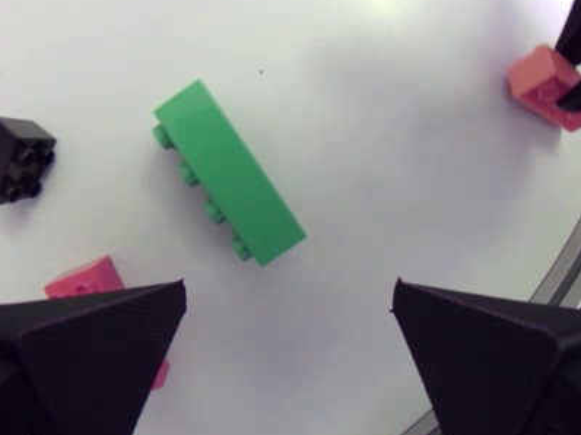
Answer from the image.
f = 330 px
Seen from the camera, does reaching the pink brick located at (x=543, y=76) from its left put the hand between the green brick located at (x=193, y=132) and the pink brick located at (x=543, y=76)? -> yes
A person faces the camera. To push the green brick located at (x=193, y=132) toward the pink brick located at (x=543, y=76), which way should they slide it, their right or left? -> left
